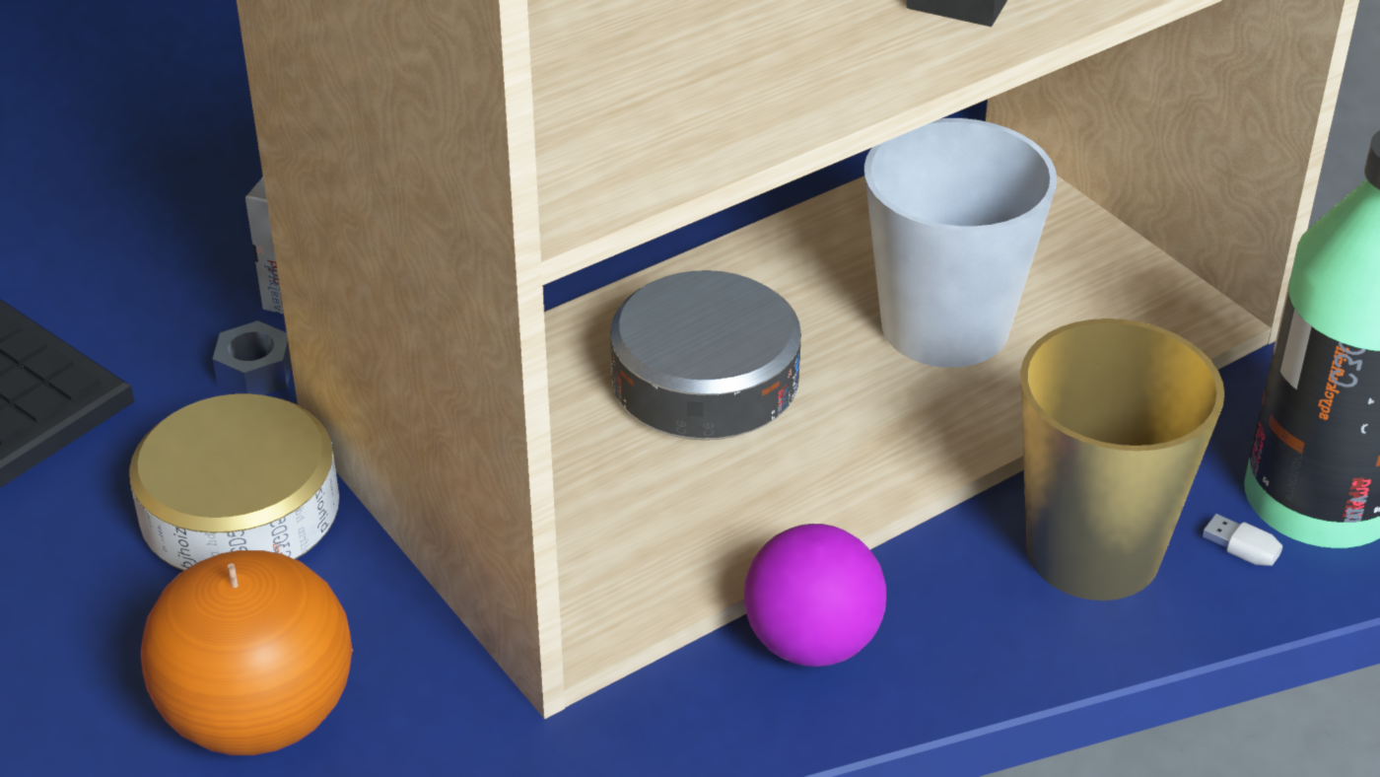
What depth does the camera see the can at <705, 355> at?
approx. 982 millimeters

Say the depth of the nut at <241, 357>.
approx. 1043 millimeters

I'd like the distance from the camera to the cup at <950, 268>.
approx. 981 millimeters

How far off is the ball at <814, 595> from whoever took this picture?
approx. 867 millimeters

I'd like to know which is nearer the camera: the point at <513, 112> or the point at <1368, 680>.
the point at <513, 112>

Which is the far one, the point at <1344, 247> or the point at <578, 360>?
the point at <578, 360>

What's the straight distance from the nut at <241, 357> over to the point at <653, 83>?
approx. 310 millimeters

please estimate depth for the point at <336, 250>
approx. 878 millimeters

